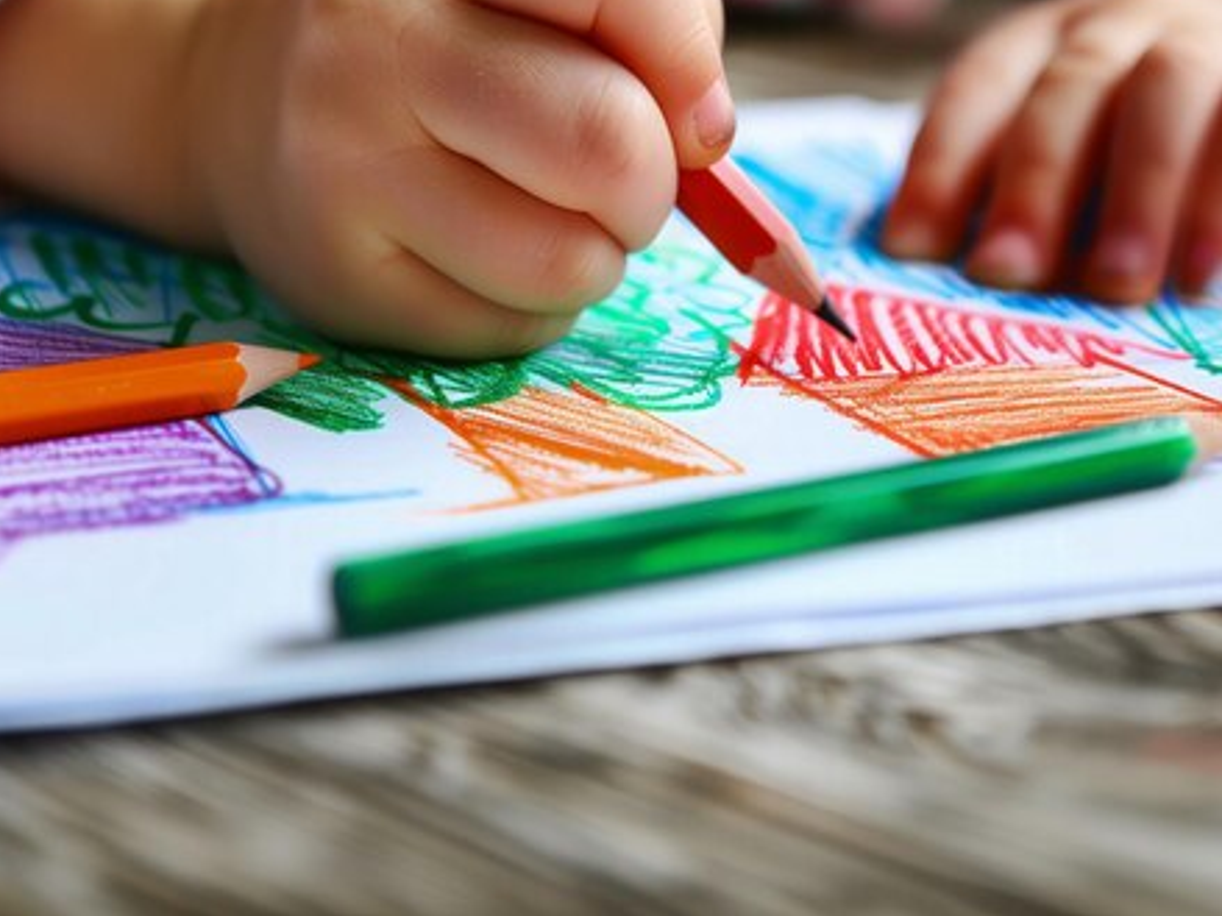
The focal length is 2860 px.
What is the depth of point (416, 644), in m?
0.31
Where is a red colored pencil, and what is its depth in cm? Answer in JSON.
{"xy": [755, 238], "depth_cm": 39.9}
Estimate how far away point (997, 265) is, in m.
0.45
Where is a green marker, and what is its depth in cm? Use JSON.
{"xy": [766, 524], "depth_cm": 32.3}
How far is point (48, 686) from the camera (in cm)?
30.2
